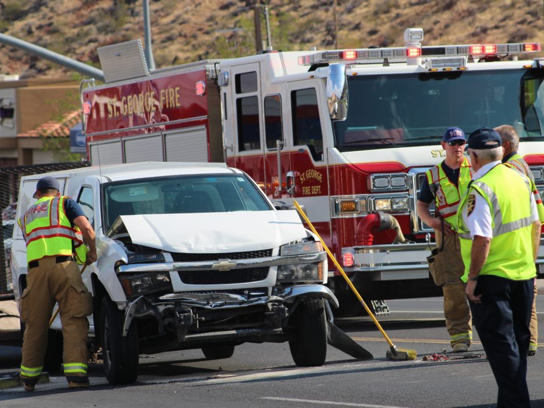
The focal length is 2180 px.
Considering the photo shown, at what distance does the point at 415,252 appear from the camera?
23226mm

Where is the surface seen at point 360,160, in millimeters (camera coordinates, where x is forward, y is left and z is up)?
(23395, -950, 462)

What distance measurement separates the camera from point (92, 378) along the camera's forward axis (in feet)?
64.4

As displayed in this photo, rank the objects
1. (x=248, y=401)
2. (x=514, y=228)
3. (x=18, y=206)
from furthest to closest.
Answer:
1. (x=18, y=206)
2. (x=248, y=401)
3. (x=514, y=228)

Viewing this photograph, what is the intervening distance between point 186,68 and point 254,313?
10753mm

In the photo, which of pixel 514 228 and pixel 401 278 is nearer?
pixel 514 228

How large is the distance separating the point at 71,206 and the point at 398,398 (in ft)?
13.6

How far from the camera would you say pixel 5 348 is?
1113 inches

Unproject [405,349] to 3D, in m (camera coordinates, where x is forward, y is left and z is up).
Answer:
(20.35, -1.24, -1.36)

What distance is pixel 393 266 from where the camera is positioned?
23.1 meters

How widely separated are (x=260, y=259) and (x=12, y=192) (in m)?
6.49

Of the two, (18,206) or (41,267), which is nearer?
(41,267)

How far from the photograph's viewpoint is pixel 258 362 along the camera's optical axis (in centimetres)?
2123

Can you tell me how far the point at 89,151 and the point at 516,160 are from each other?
1752 centimetres

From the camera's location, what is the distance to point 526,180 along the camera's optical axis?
13398mm

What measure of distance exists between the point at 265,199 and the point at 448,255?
6.72 feet

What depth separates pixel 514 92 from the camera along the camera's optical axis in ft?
80.8

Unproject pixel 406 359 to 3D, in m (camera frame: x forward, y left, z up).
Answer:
(19.11, -1.18, -1.36)

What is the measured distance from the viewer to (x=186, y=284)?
688 inches

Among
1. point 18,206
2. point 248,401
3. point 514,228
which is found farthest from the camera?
point 18,206

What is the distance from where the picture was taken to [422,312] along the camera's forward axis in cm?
3038

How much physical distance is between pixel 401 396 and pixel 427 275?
8052 millimetres
